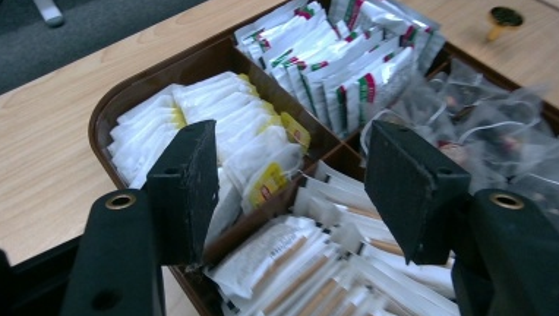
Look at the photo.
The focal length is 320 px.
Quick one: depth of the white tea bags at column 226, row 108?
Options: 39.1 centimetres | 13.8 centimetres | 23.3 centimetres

23.3 centimetres

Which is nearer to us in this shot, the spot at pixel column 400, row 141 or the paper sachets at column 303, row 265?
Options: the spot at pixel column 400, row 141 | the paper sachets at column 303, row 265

the spot at pixel column 400, row 141

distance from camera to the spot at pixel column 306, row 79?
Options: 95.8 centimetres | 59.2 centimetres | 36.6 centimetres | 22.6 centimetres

22.6 centimetres

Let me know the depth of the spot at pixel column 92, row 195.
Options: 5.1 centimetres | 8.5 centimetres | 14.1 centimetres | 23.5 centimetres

23.5 centimetres

